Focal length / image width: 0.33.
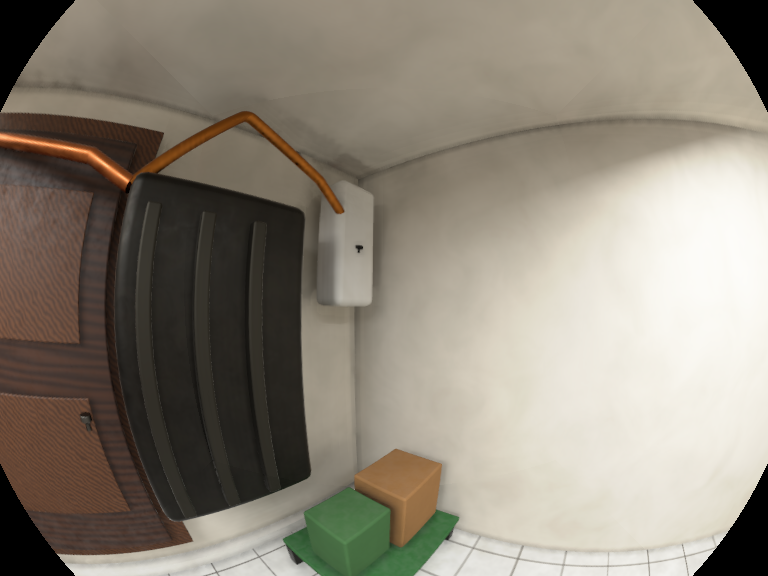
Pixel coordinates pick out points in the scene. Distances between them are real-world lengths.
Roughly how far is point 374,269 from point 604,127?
1621 mm

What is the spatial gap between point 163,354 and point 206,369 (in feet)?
0.470

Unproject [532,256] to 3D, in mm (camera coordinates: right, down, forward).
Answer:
(691, -147, 1039)

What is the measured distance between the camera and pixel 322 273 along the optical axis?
1293 millimetres

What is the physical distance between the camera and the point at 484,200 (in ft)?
3.915

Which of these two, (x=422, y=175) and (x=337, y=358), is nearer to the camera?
(x=422, y=175)

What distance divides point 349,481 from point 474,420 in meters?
1.173

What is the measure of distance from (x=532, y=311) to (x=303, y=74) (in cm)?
143.6

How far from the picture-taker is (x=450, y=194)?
1316 mm

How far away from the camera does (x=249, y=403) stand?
72.5 cm

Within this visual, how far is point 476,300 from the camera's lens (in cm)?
120.7

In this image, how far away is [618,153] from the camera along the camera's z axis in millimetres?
726

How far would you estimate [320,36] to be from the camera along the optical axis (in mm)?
559

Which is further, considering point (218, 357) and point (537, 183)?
point (537, 183)

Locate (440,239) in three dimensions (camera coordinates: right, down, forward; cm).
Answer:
(30.8, -26.4, 134.7)

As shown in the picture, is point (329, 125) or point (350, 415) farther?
point (350, 415)

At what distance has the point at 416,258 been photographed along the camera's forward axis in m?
1.437

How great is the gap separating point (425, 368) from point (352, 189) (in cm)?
106.4

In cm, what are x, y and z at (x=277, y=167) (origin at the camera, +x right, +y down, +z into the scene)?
(-60.3, -68.3, 124.4)

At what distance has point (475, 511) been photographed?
1.048 metres

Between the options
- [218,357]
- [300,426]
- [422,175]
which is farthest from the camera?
[422,175]

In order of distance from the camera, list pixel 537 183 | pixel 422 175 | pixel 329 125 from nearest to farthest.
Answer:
pixel 537 183
pixel 329 125
pixel 422 175

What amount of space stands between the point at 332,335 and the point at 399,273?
567 millimetres
